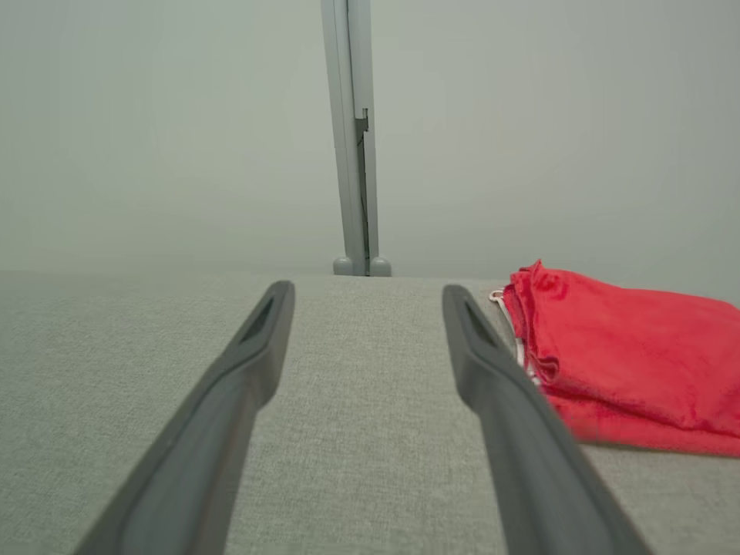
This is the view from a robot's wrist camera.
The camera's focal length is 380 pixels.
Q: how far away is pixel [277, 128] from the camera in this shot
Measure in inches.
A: about 23.8 in
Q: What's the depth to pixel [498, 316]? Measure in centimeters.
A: about 32.5 cm
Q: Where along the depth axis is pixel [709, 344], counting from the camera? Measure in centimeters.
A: about 24.3 cm
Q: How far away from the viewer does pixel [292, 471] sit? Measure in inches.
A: about 8.0 in
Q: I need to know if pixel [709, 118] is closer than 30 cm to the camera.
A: no
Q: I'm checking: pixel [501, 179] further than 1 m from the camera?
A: no
